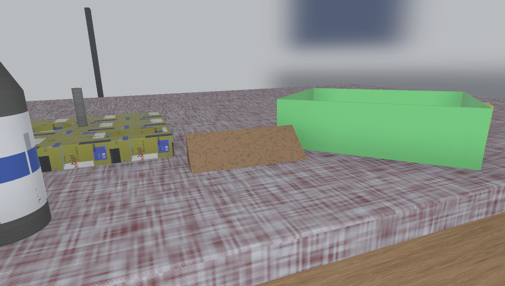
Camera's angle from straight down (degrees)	75°
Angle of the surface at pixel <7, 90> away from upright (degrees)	22°
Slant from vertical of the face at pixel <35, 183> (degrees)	0°
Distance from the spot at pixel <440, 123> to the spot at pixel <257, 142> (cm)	19 centimeters
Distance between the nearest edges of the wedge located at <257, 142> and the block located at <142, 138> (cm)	3 centimeters
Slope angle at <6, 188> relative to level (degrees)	90°
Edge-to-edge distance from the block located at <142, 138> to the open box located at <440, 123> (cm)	13 centimeters
